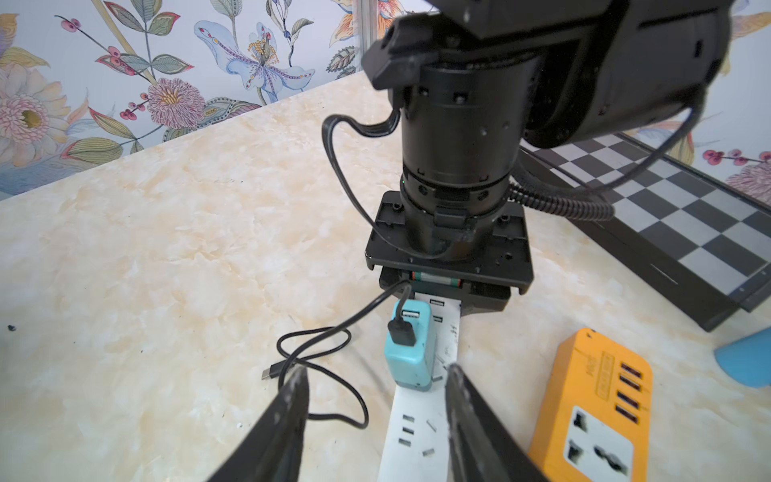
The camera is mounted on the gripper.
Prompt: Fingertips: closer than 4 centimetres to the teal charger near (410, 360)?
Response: no

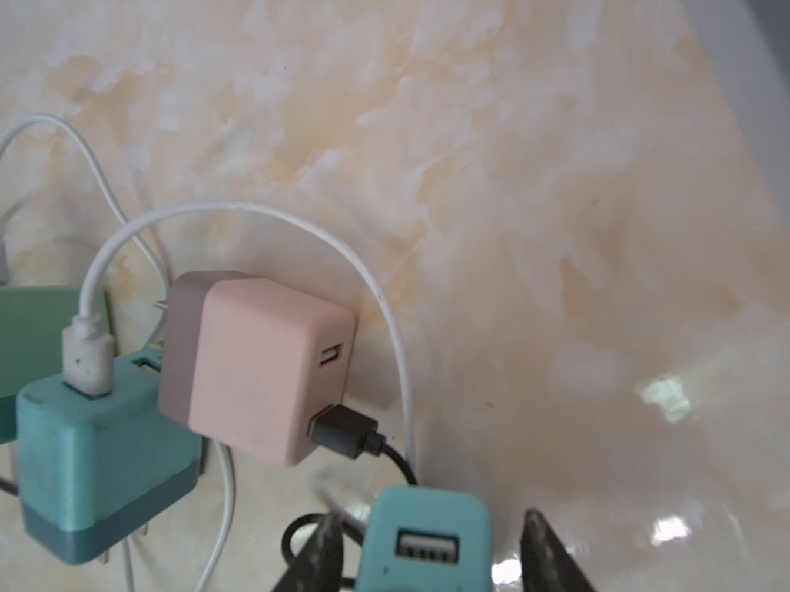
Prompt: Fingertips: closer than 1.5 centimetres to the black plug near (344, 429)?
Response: no

